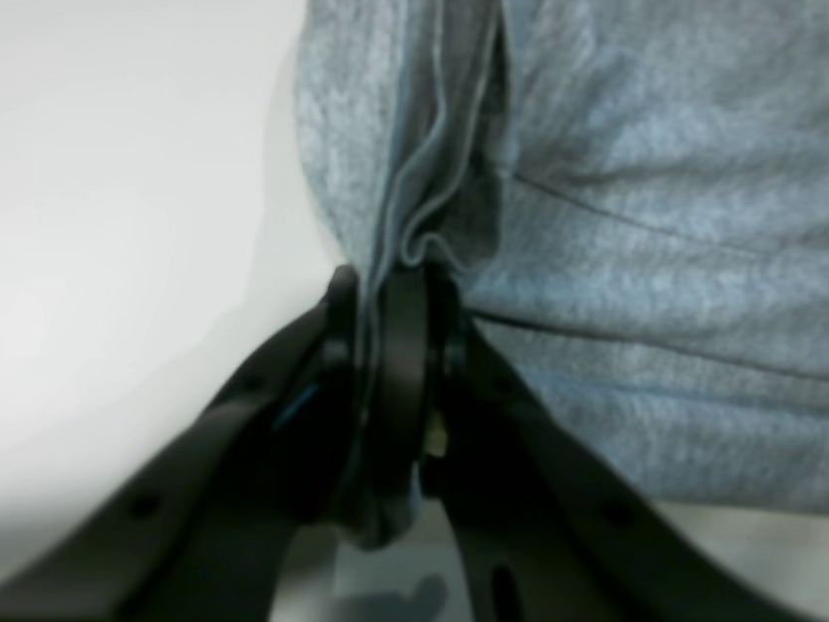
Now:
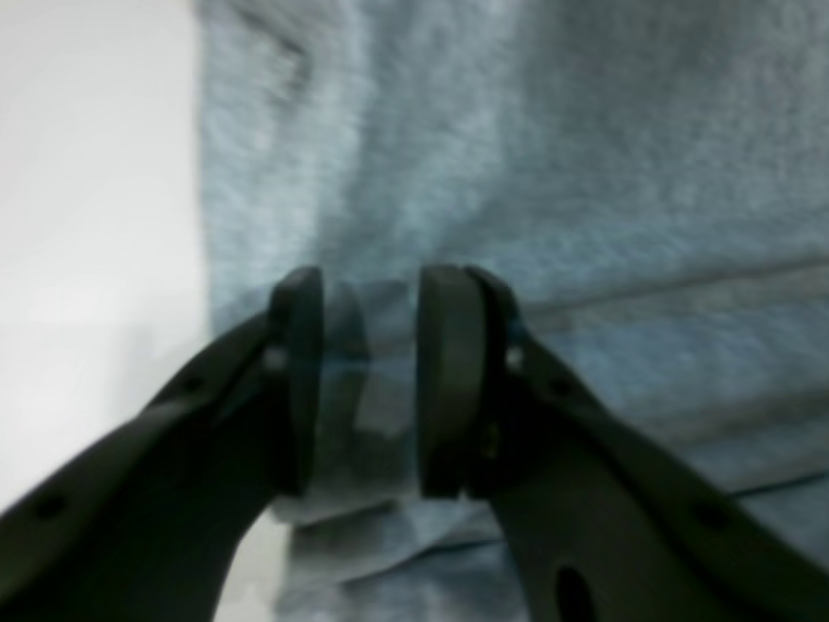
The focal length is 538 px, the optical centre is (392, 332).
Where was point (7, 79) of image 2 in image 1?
out of view
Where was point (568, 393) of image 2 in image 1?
on the gripper
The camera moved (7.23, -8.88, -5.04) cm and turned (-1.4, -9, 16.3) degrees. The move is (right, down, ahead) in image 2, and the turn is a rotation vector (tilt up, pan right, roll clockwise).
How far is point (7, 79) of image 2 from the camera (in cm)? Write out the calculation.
Same point in image 1: out of view, so can't triangulate
Depth ≈ 12.2 cm
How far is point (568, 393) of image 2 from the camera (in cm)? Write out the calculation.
Same point in image 1: it moves with the camera, so can't triangulate
Depth ≈ 8.4 cm
